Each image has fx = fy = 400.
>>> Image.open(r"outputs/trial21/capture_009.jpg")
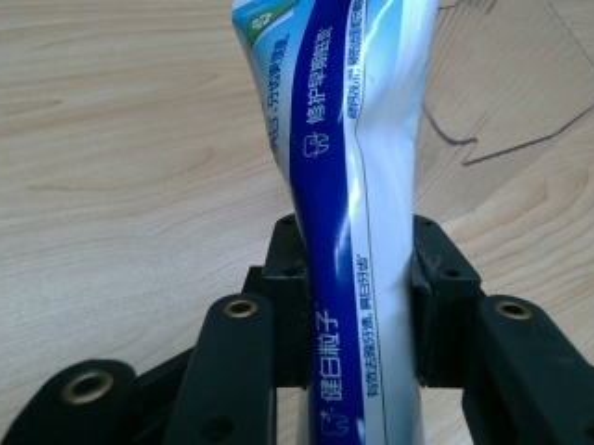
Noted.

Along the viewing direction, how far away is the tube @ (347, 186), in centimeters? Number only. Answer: 7.9
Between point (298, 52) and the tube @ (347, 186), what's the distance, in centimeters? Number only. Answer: 3.0
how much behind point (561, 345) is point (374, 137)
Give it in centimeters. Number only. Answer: 2.0
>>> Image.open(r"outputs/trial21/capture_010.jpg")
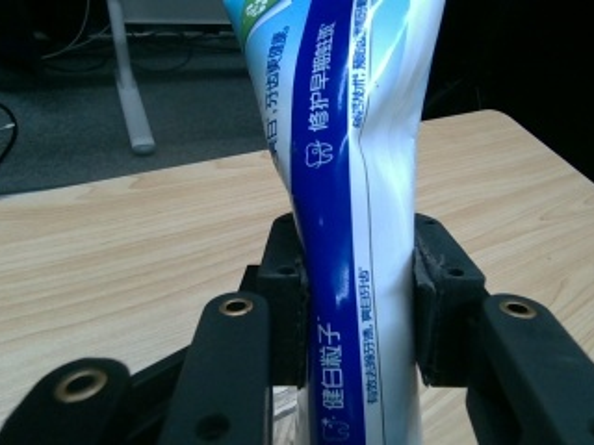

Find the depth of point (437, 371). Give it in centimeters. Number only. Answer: 7.9
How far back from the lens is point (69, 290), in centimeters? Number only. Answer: 27.0
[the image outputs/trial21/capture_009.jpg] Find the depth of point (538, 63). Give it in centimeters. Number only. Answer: 20.5
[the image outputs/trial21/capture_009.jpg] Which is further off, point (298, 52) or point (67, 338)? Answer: point (67, 338)
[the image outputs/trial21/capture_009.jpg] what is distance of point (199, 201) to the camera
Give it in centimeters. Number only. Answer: 23.2
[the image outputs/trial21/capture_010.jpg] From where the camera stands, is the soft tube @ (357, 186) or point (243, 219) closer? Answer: soft tube @ (357, 186)
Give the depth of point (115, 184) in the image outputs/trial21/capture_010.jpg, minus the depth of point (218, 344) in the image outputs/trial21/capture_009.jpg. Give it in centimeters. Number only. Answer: 27.3
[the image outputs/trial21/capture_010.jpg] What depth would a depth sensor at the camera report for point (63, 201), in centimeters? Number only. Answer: 31.7
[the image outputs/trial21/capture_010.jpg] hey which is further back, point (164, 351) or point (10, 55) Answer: point (10, 55)
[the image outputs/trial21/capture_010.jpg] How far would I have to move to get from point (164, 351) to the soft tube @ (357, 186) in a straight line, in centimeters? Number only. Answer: 21.5
